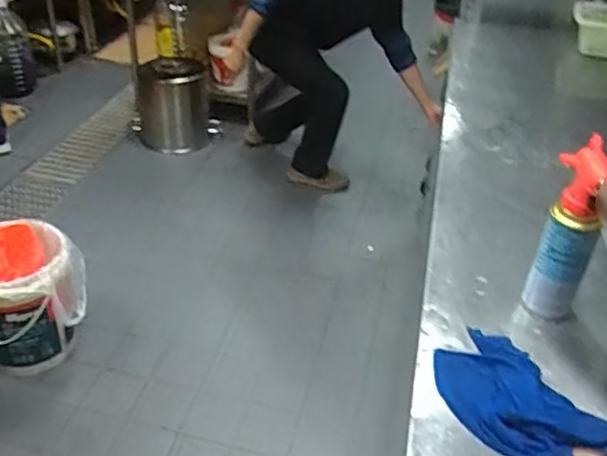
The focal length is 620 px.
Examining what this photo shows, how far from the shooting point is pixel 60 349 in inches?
71.10

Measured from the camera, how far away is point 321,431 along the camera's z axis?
5.594ft

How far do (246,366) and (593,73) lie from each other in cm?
150.3

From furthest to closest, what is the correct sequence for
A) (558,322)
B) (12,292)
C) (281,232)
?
(281,232)
(12,292)
(558,322)

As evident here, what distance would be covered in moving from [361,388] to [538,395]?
106.1 cm

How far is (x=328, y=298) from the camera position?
84.05 inches

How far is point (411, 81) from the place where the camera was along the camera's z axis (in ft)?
9.138

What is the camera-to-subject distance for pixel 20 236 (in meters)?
1.785

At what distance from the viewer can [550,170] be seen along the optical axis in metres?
1.259

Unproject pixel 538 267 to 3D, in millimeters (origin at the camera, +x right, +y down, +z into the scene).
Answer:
(334, 56, 910)

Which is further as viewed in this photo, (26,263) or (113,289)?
(113,289)

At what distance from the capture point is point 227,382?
6.084ft

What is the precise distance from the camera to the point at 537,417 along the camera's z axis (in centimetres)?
74.2

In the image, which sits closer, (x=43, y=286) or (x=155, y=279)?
(x=43, y=286)

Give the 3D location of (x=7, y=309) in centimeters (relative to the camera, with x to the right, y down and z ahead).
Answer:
(-79.9, 22.0, 164.2)

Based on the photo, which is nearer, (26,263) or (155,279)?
(26,263)

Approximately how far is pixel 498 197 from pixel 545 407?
1.722 feet

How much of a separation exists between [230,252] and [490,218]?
137.5cm

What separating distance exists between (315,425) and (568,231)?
1072 mm

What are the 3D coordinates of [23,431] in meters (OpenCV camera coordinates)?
(-0.774, 0.562, 1.684)

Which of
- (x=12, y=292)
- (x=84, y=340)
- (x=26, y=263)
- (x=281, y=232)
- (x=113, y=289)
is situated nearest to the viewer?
(x=12, y=292)

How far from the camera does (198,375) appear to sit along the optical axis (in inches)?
74.18

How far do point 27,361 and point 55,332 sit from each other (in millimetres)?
146
